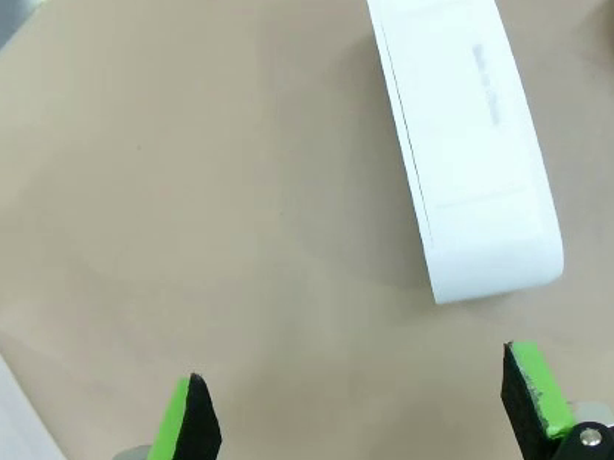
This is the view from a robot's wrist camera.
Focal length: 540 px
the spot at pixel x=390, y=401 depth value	9.4 inches
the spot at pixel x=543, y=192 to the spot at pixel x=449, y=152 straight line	1.4 inches
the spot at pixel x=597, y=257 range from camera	8.8 inches
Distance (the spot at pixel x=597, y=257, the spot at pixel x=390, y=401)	4.7 inches
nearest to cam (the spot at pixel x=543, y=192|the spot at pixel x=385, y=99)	the spot at pixel x=543, y=192
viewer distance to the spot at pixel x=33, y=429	10.6 inches
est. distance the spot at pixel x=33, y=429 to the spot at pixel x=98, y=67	8.5 inches
